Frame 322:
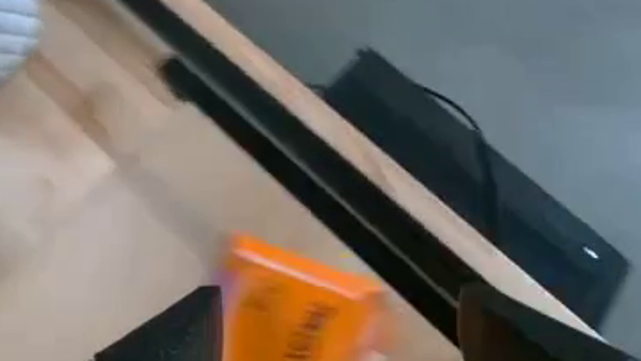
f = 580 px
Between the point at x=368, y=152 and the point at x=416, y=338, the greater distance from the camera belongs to the point at x=368, y=152.
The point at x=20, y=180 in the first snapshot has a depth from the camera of 430mm.
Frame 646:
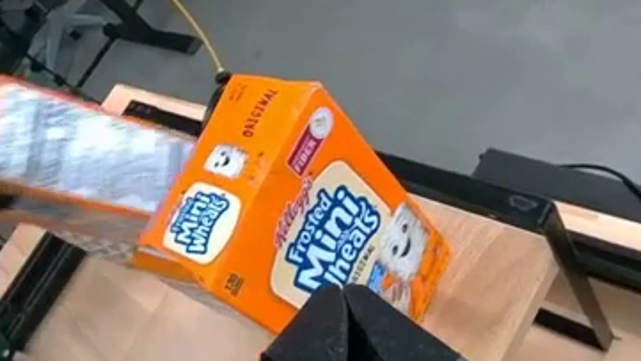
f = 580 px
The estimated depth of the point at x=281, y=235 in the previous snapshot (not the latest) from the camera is 250mm.
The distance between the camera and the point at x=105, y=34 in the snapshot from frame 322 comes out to 464mm.
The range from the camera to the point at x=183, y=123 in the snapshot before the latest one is 270mm.
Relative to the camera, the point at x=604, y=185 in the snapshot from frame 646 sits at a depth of 771mm.
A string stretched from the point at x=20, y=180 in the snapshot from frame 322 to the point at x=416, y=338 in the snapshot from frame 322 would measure 338mm.
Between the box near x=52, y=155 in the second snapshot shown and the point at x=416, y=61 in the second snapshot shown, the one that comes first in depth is the box near x=52, y=155 in the second snapshot shown.
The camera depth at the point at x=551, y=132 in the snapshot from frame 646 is 1424mm.
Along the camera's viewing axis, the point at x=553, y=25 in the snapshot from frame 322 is 1381mm out.
